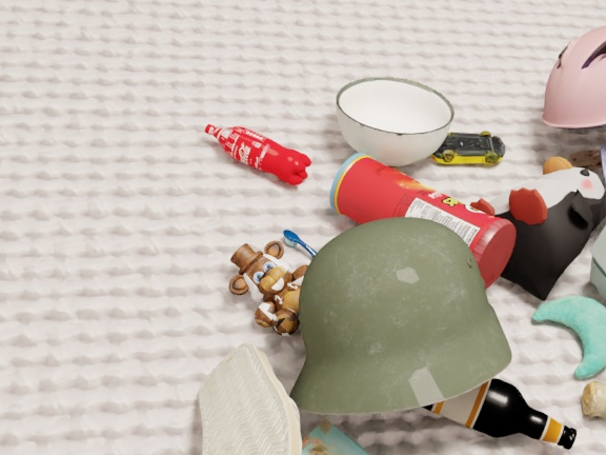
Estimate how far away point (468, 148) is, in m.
1.286
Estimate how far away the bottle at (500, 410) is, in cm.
102.2
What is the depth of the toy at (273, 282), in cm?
106.8
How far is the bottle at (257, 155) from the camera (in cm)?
121.1
